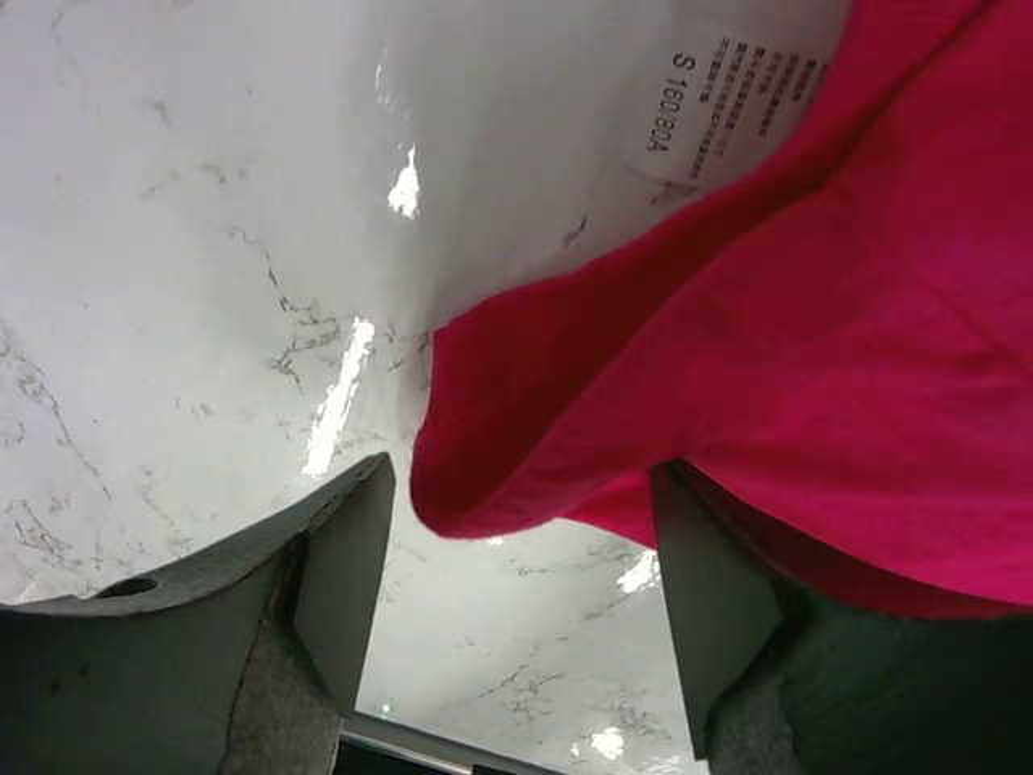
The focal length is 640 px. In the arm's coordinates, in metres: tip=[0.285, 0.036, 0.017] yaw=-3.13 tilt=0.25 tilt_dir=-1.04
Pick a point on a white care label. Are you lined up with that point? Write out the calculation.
White care label: at (730, 92)
Going straight down, the gripper lands at: (518, 469)
Offset right in the picture ≈ 0.034 m
Offset up in the picture ≈ 0.082 m
Picture right, in the arm's axes = (cos(yaw), sin(yaw)) = (cos(-3.13), sin(-3.13)) = (-1.000, -0.012)
Picture up, in the arm's axes = (-sin(yaw), cos(yaw)) = (0.012, -1.000)
Move = offset right · picture right + offset up · picture up = 0.034 · (-1.000, -0.012) + 0.082 · (0.012, -1.000) = (-0.033, -0.082) m
Target = tip + move = (0.285, 0.036) + (-0.033, -0.082) = (0.252, -0.046) m
Distance to move = √((-0.033)² + (-0.082)²) = 0.088 m
Lined up (within 0.02 m)? 0.088 ≥ 0.02, so no
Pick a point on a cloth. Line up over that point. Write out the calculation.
Cloth: at (815, 338)
Going straight down, the gripper lands at: (518, 469)
Offset right in the picture ≈ 0.055 m
Offset up in the picture ≈ 0.045 m
Picture right, in the arm's axes = (cos(yaw), sin(yaw)) = (cos(-3.13), sin(-3.13)) = (-1.000, -0.012)
Picture up, in the arm's axes = (-sin(yaw), cos(yaw)) = (0.012, -1.000)
Move = offset right · picture right + offset up · picture up = 0.055 · (-1.000, -0.012) + 0.045 · (0.012, -1.000) = (-0.054, -0.046) m
Target = tip + move = (0.285, 0.036) + (-0.054, -0.046) = (0.231, -0.010) m
Distance to move = √((-0.054)² + (-0.046)²) = 0.071 m
Lined up before moving (within 0.02 m)? 0.071 ≥ 0.02, so no
